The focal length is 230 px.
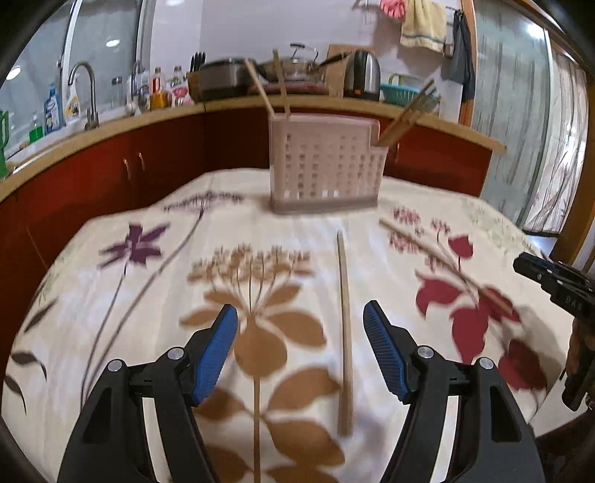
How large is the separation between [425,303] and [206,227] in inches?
11.82

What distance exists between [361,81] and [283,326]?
2.815ft

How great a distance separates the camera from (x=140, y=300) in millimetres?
197

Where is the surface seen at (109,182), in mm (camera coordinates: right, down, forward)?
(-559, -199, 477)

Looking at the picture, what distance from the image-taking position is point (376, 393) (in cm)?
14.0

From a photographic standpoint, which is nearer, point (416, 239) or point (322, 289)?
point (322, 289)

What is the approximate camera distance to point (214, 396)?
0.438 ft

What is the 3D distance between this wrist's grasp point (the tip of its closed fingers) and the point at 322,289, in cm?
10.0

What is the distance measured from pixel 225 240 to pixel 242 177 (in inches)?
11.64

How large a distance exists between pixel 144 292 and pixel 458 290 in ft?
1.195

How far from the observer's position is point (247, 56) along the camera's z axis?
3.348 ft

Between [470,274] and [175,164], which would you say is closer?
[470,274]

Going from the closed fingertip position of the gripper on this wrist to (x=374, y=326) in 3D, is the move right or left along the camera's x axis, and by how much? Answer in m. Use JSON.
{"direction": "right", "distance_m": 0.035}

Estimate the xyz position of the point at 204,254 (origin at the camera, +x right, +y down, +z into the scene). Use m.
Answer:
(-0.115, 0.006, 0.263)

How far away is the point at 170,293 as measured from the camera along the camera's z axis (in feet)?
0.688

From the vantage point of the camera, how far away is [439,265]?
10.32 inches

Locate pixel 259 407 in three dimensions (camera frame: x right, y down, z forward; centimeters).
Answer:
(-2.8, 11.2, 13.1)

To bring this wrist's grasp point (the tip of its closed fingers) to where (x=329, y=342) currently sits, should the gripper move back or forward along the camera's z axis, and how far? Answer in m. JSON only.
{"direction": "forward", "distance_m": 0.049}

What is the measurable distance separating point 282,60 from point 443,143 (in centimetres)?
71.1

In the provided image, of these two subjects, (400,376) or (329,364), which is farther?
(329,364)

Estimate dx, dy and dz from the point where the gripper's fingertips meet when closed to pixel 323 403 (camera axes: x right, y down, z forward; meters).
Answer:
(0.018, 0.075, 0.005)

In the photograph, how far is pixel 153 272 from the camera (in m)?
0.232

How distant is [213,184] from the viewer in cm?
49.1

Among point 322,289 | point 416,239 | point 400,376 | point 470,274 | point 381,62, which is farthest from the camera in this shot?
point 381,62

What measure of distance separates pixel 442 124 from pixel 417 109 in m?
0.418

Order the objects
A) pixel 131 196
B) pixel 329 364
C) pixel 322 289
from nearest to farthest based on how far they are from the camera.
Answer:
pixel 329 364 < pixel 322 289 < pixel 131 196

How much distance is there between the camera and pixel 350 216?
35.1 cm
